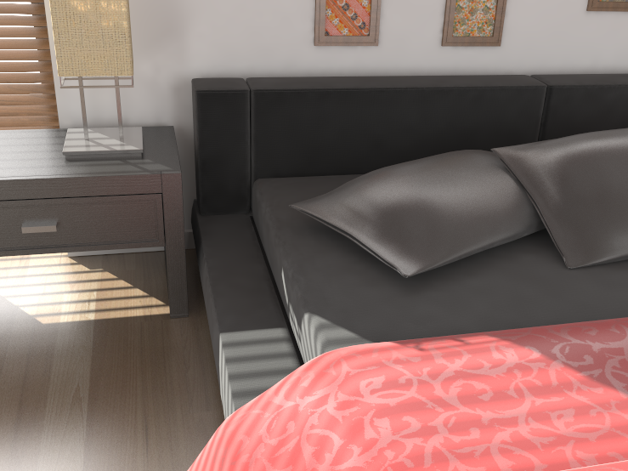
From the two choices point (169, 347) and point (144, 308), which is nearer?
point (169, 347)

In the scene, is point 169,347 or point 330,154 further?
point 330,154

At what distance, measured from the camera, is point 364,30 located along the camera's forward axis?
231 centimetres

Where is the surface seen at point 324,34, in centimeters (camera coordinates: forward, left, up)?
(228, -3, 60)

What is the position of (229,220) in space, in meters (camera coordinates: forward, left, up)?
(2.23, 0.25, 0.04)

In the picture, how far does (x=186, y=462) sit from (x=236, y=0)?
1.31m

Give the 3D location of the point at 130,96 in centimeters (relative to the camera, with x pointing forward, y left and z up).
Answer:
(225, 54, 41)

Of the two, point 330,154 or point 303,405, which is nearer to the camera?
point 303,405

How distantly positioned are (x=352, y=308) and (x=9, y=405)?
820 mm

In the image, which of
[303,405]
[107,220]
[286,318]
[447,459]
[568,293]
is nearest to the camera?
[447,459]

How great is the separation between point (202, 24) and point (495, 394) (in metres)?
1.44

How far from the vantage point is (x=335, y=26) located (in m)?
2.28

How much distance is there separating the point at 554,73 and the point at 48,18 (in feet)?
5.19

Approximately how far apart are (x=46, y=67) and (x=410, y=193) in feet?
4.34

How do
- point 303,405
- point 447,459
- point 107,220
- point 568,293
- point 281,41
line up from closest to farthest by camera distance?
point 447,459
point 303,405
point 568,293
point 107,220
point 281,41

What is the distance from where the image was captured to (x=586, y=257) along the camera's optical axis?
1762 millimetres

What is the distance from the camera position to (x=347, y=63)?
7.68 feet

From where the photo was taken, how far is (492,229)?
1.78m

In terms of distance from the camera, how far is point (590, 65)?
252 centimetres

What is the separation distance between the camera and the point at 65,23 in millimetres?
1846

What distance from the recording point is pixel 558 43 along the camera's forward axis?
8.07ft

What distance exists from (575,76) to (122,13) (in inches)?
55.3

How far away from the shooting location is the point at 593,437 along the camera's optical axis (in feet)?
3.81
